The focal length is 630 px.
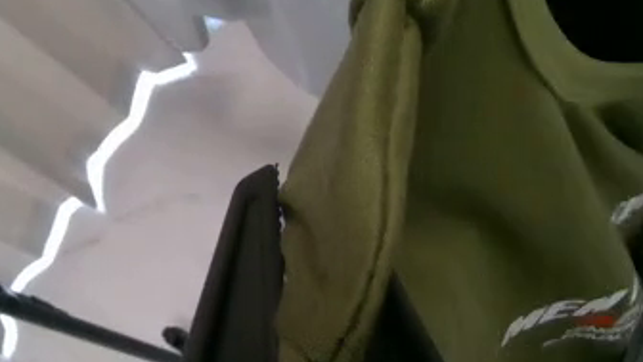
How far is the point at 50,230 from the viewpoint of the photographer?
1.48 m

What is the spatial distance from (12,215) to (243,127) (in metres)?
0.59

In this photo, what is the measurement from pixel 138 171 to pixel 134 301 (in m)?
0.33

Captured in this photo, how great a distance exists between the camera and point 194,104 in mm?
1507

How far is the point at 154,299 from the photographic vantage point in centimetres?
130.5

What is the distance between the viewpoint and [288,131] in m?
1.37

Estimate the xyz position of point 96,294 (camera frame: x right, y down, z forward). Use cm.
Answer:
(-51.6, 26.0, 136.9)

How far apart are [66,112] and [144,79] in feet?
0.76

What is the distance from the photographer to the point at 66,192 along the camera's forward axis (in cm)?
147.8

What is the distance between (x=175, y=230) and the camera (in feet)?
4.47

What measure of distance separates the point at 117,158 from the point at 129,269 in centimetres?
31.5

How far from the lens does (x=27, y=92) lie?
1323 mm

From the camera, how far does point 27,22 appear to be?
126.2cm

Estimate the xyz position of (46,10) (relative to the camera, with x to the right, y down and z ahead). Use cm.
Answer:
(-59.2, -37.0, 128.7)

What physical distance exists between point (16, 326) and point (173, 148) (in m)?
0.58

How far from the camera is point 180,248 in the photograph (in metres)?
1.34

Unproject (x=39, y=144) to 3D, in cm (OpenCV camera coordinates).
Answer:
(-65.7, -8.6, 138.0)

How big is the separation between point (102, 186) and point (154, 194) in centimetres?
17.1
